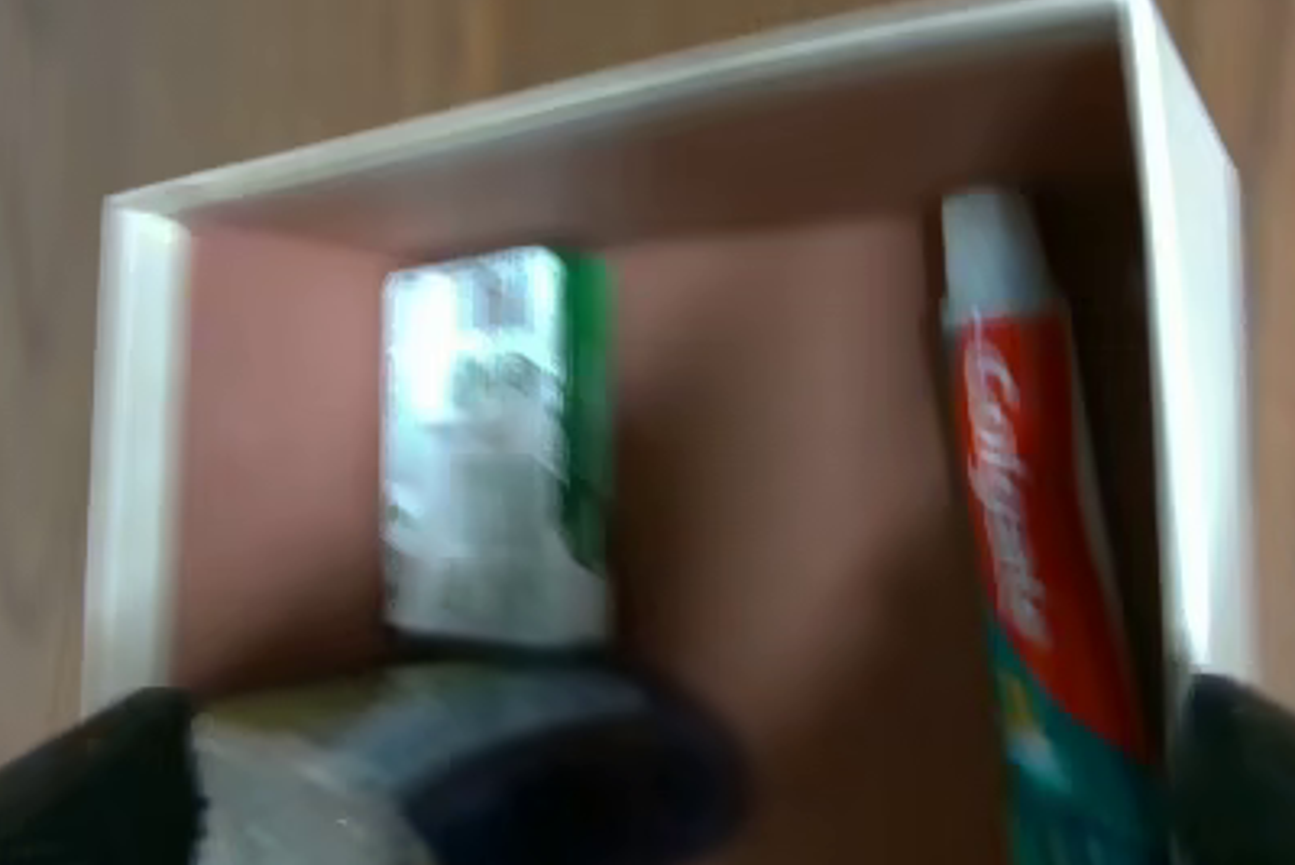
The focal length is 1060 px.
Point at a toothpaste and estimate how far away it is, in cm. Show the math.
Position in the image: (1086, 827)
Edge pixels: (985, 579), (1107, 561)
Apparent size = sqrt((1107 - 985)**2 + (579 - 561)**2) = 123 px
Real size ~ 1.9 cm
Depth = focal length * real size / apparent size = 1060 * 1.9 / 123 = 16.4 cm
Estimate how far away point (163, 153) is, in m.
0.369
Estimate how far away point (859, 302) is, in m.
0.213
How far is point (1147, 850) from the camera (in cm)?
16.1
